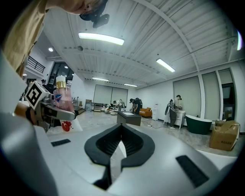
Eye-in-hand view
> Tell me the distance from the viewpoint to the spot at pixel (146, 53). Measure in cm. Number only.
168
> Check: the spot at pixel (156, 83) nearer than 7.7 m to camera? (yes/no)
yes
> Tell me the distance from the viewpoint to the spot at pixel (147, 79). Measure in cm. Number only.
389
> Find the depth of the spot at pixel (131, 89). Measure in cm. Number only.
593
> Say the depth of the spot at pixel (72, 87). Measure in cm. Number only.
433
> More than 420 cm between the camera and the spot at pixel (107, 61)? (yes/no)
no
